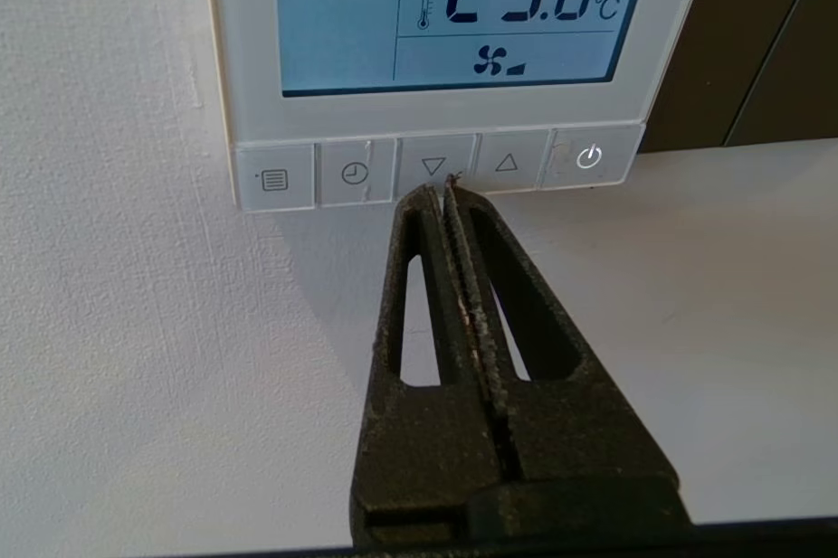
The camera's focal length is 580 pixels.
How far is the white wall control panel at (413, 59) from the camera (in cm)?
11.0
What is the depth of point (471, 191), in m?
0.12
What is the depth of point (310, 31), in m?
0.10
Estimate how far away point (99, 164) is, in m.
0.12
